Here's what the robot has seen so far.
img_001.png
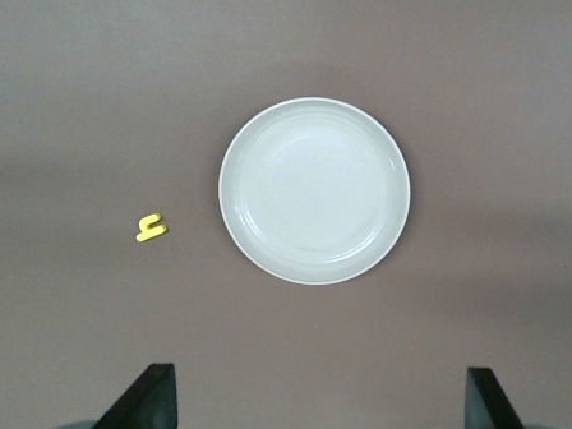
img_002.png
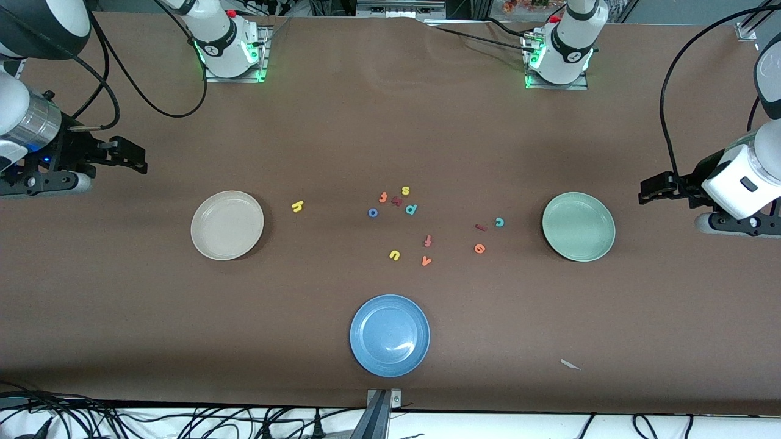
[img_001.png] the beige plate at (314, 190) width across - 20.0cm
